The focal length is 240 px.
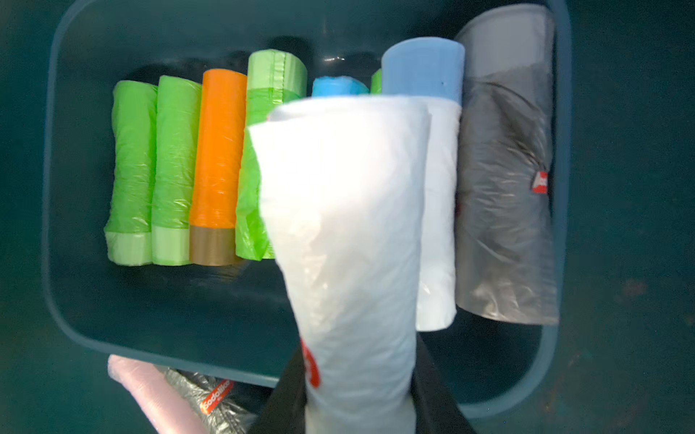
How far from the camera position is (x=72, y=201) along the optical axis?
0.19 m

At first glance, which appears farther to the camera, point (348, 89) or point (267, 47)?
point (267, 47)

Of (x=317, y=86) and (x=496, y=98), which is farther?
(x=317, y=86)

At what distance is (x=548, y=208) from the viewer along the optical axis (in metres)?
0.12

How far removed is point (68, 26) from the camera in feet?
0.58

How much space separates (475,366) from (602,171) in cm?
17.2

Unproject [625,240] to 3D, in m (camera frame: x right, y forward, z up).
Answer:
(0.215, 0.187, -0.023)

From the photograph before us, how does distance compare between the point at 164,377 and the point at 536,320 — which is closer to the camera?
the point at 536,320

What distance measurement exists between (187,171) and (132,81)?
85 mm

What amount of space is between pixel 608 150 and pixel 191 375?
37.2cm

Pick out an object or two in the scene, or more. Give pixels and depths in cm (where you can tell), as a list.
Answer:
- storage box (49,188)
- white trash-bag roll (346,225): 5.6 cm
- stowed rolls (218,150): 19.1 cm

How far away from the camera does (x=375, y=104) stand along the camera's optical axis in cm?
5.3

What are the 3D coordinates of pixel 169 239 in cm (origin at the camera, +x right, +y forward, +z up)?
(-14.4, 19.9, -2.4)

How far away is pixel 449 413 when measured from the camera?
0.200 feet

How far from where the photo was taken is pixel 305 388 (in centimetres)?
7.4

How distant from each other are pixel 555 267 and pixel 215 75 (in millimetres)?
254

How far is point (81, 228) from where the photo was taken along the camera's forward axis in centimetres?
19.4

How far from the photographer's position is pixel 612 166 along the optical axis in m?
0.19
